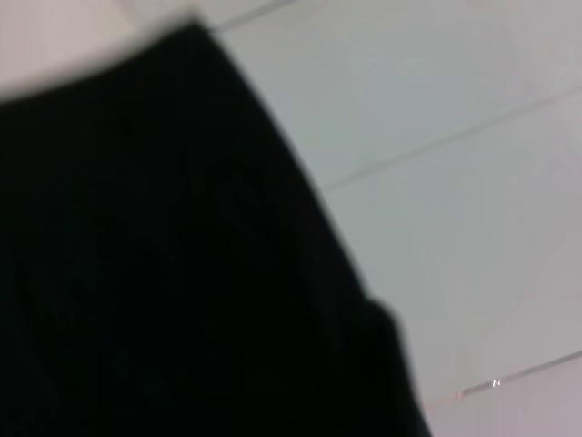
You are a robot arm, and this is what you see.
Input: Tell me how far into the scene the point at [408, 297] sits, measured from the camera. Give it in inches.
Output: 31.4
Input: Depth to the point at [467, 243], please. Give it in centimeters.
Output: 79.5
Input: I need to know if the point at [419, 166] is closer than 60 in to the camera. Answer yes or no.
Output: yes
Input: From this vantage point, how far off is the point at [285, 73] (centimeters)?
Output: 93.1
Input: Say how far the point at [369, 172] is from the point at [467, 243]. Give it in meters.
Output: 0.180
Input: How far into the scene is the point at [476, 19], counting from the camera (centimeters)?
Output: 87.1
